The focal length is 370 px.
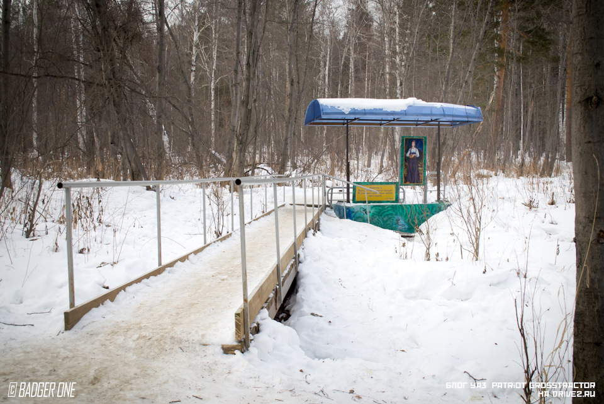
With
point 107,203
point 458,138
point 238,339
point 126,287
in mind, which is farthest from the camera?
point 458,138

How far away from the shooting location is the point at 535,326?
3.50 m

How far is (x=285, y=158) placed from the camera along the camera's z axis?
1334 centimetres

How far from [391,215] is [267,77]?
1651 cm

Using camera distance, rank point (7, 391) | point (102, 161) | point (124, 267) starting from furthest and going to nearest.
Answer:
point (102, 161), point (124, 267), point (7, 391)

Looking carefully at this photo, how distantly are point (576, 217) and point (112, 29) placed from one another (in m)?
8.90

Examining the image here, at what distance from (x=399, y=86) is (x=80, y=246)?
1278 centimetres

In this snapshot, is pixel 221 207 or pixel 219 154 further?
pixel 219 154

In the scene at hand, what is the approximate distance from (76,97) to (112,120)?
80 cm

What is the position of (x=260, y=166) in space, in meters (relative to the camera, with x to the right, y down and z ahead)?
(-2.05, -1.76, 18.16)

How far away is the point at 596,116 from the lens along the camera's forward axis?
2.06m

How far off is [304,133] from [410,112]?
45.4ft

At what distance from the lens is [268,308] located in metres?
3.34

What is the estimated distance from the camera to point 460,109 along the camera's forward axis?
359 inches

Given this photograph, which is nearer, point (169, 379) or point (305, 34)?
point (169, 379)

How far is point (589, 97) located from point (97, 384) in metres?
3.20

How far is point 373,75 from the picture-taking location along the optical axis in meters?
24.0

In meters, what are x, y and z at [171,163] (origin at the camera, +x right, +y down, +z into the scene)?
(-3.98, -1.17, 11.28)

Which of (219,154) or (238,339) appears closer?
(238,339)

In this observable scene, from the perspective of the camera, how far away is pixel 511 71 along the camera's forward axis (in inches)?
738

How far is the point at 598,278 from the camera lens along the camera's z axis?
83.3 inches

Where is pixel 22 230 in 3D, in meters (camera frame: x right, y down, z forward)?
(-4.26, 0.44, 5.65)

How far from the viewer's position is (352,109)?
27.6 ft
